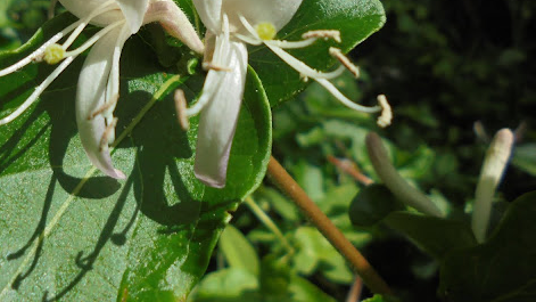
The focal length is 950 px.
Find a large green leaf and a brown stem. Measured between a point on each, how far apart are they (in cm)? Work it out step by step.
Large green leaf: pixel (310, 16), depth ~ 11.4 cm
Brown stem: pixel (327, 227), depth ~ 12.3 cm
Gap in the image plane ~ 2.7 cm
Depth gap = 12.3 - 11.4 = 0.9 cm
Straight-line distance = sqrt(gap in the image plane**2 + depth gap**2) = sqrt(2.7**2 + 0.9**2) = 2.8 cm
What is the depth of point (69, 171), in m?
0.10
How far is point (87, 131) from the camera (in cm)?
9.8
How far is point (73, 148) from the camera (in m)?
0.10
